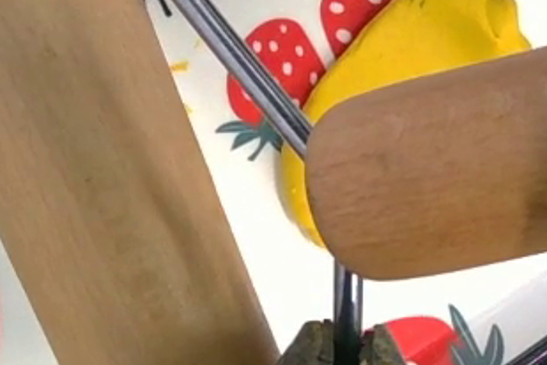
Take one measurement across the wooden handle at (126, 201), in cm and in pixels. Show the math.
Real size ≈ 3.7 cm
Edge pixels: (10, 254), (206, 165)
Size in pixels = √((206 - 10)² + (254 - 165)²) = 215 px
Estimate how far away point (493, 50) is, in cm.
24.1
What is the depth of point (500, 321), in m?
0.277
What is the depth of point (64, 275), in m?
0.127
